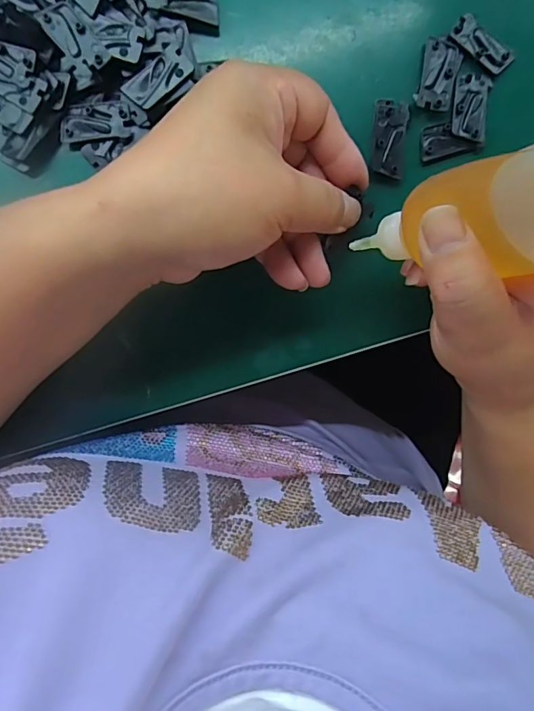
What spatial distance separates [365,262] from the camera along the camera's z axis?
0.25 meters

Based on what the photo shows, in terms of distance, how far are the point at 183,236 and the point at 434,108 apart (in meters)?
0.16

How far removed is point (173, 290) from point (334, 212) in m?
0.10

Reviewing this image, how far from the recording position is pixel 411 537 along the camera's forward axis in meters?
0.20

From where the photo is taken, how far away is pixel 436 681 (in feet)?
0.53

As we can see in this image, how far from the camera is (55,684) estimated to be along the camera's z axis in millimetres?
135

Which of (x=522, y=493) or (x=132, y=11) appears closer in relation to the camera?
(x=132, y=11)

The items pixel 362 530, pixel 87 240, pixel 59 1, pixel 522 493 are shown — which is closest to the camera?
pixel 87 240

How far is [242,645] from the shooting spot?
161mm

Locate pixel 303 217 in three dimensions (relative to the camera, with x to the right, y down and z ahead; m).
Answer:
(0.015, -0.056, 0.196)

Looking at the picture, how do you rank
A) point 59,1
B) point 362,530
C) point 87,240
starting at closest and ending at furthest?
point 87,240
point 362,530
point 59,1

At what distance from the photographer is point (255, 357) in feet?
0.88

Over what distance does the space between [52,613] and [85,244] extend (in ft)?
0.40

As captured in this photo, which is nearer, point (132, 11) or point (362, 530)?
point (362, 530)

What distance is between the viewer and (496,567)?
8.12 inches

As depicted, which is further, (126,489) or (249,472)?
(249,472)

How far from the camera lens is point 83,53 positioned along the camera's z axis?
22.8 centimetres

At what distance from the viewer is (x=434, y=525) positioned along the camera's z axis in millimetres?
208

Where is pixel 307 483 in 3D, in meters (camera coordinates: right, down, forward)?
(0.019, 0.060, 0.229)

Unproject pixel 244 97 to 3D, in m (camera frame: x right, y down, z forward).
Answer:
(-0.009, -0.097, 0.184)

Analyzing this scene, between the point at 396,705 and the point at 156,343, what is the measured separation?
19.0cm

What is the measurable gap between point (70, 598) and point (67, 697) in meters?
0.03

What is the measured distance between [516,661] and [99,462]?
178 millimetres
